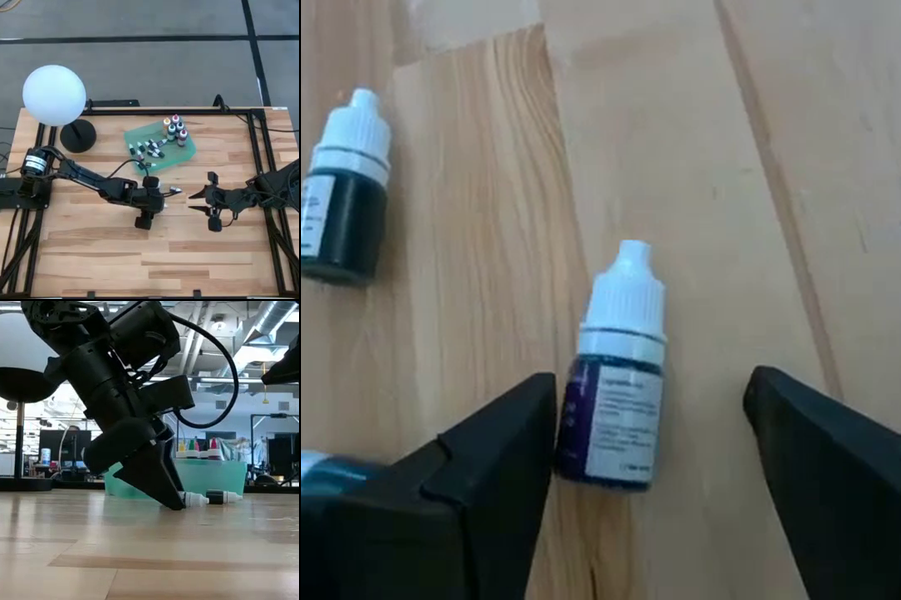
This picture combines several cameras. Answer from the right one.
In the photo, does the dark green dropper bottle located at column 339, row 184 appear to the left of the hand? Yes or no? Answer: yes
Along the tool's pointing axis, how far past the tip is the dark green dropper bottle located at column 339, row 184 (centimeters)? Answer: Close to 1.5 centimeters.
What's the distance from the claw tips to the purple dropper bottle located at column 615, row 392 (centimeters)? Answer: Approximately 1.7 centimeters.
